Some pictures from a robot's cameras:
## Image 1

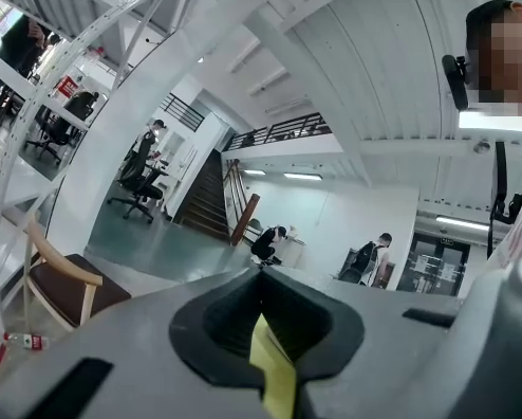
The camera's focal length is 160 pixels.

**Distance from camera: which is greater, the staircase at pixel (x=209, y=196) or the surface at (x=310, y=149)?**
The staircase at pixel (x=209, y=196).

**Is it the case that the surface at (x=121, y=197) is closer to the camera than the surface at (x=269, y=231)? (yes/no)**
Yes

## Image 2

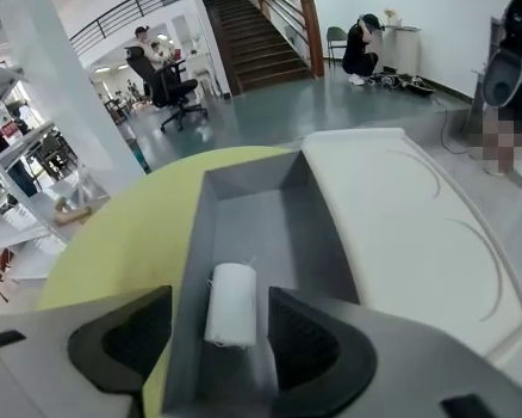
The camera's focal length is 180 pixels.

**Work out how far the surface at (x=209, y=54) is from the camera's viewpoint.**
About 2.25 meters from the camera.

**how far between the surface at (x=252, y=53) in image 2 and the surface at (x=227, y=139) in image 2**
About 2.33 meters.

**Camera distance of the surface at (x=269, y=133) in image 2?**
About 1.49 meters.

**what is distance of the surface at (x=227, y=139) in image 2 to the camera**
Roughly 1.54 meters from the viewpoint.

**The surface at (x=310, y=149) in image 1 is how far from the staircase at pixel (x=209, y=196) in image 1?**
Approximately 2.71 meters.

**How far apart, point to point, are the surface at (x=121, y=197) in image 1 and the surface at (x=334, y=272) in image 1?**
Around 4.06 meters, point to point.

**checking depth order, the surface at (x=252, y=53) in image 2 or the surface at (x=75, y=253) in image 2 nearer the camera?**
The surface at (x=75, y=253) in image 2, it seems.

